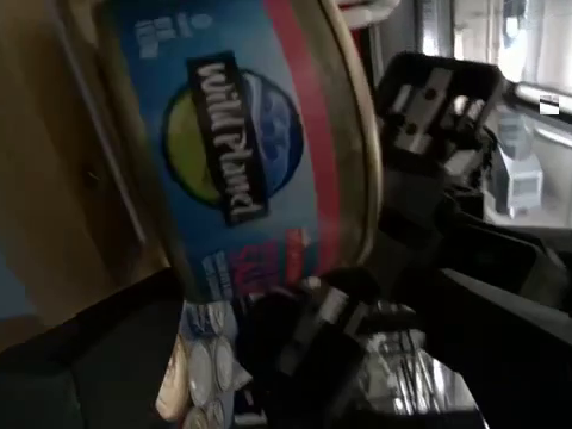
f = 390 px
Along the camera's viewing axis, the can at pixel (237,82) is 7.2 centimetres out.
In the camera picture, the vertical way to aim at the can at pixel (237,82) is up.
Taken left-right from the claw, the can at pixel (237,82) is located 1.7 centimetres left.
